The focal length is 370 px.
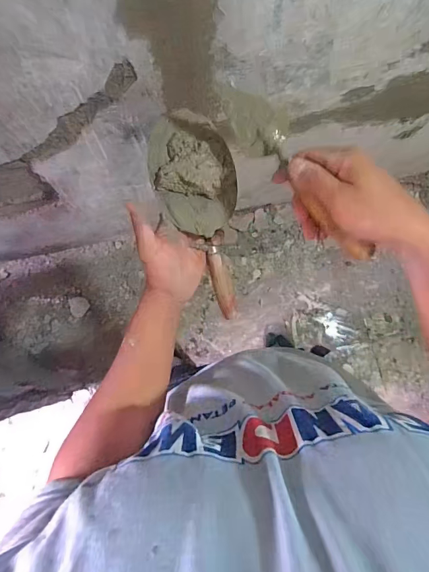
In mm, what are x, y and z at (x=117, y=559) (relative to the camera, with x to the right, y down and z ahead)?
(-50, 131, 220)

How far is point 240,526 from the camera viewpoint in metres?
0.227

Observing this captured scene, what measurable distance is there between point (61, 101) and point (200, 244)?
1.341ft

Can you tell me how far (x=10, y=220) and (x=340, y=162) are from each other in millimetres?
1081

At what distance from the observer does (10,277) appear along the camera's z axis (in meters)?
1.501

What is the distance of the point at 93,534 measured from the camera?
0.235m

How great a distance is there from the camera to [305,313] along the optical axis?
1496 mm

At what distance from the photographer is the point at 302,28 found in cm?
53.7

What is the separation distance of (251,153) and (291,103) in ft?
1.560

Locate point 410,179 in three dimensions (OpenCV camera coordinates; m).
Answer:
(0.797, -0.461, 1.451)

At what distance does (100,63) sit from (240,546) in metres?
0.625

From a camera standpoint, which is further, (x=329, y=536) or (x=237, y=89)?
(x=237, y=89)

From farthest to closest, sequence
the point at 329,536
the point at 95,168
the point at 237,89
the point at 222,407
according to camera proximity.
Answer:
1. the point at 95,168
2. the point at 237,89
3. the point at 222,407
4. the point at 329,536

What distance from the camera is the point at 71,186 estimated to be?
95.8cm

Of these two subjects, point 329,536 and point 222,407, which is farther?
point 222,407

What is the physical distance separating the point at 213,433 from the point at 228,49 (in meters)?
0.570

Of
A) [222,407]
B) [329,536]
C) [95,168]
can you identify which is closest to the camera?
[329,536]

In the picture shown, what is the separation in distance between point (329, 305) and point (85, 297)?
0.975m

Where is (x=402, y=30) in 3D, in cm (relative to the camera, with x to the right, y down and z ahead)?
(35.0, -48.1, 60.1)

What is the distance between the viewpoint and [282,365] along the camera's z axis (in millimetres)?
489

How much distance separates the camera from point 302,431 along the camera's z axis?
0.961 feet

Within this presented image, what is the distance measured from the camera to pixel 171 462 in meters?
0.279
